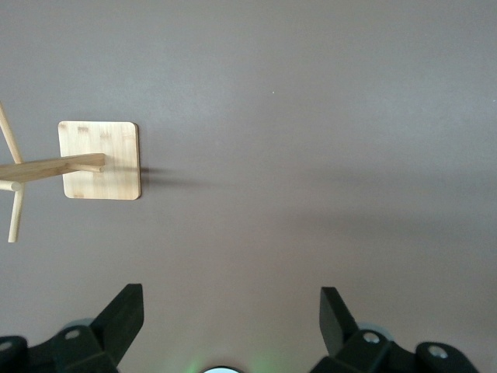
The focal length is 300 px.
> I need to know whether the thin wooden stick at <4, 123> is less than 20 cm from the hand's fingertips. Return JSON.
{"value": false}
